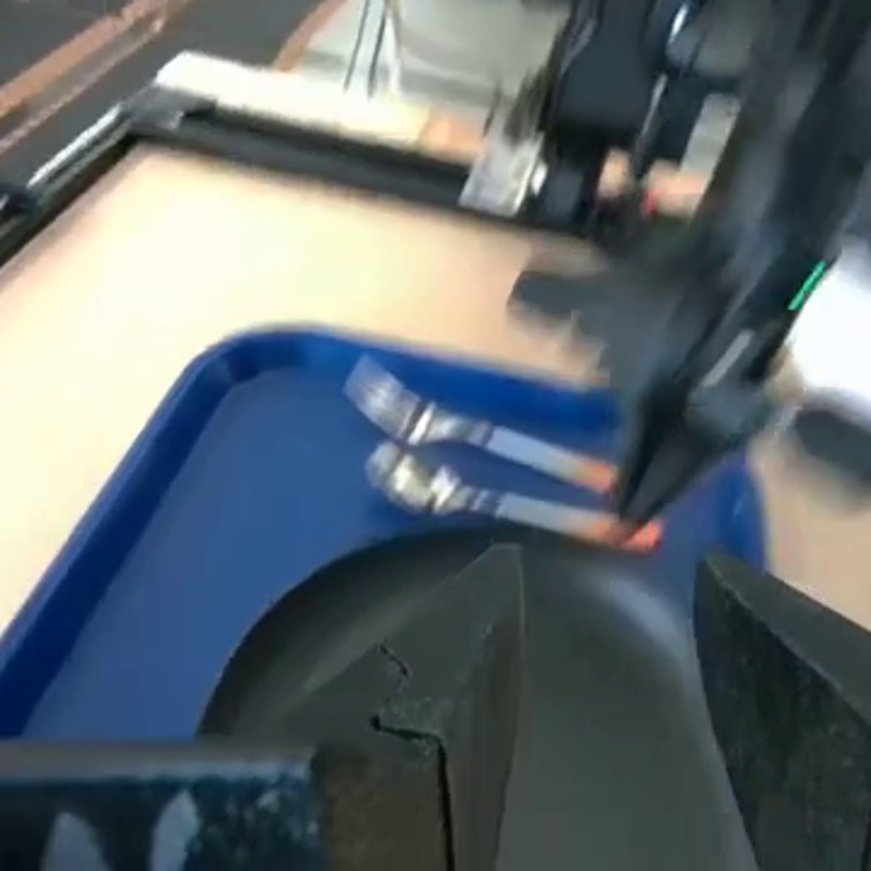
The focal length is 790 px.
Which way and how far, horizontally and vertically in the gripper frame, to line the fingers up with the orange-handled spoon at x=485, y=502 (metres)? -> Left by 0.046 m and down by 0.151 m.
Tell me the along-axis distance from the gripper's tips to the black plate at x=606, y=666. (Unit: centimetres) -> About 24.1 cm.
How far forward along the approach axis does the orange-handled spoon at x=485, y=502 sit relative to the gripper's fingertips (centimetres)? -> About 36.0 cm.
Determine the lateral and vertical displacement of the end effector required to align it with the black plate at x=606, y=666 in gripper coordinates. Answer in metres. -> Right by 0.023 m and down by 0.189 m.
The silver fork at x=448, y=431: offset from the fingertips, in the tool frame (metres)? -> Left by 0.075 m, down by 0.124 m and forward by 0.421 m.
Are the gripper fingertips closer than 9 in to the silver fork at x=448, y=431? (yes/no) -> No.
